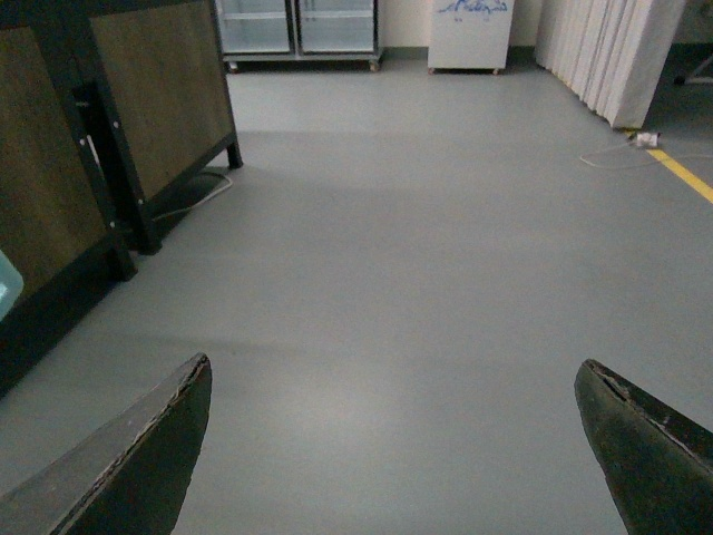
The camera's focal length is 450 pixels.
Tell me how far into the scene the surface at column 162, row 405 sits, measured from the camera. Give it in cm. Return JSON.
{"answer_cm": 7.8}
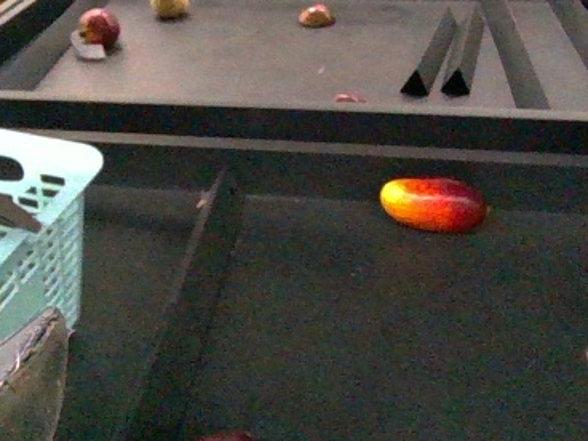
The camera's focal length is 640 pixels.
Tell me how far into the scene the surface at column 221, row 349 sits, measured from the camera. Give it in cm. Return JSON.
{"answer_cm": 63.5}
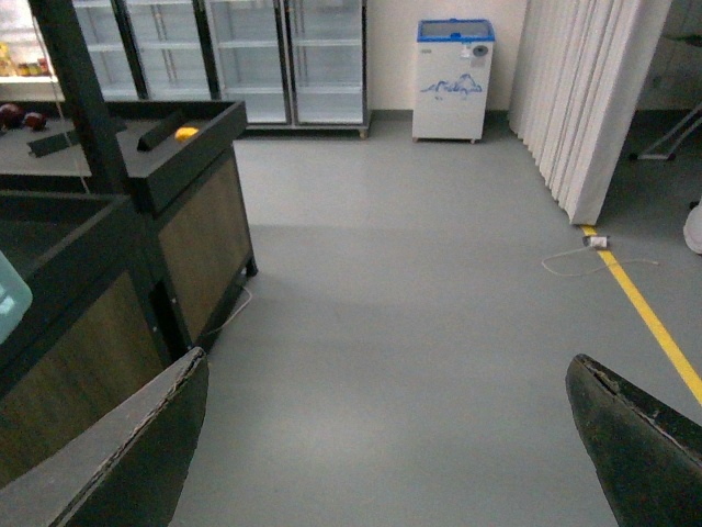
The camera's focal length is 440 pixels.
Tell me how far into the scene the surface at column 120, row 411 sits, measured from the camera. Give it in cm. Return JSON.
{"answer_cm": 7.5}
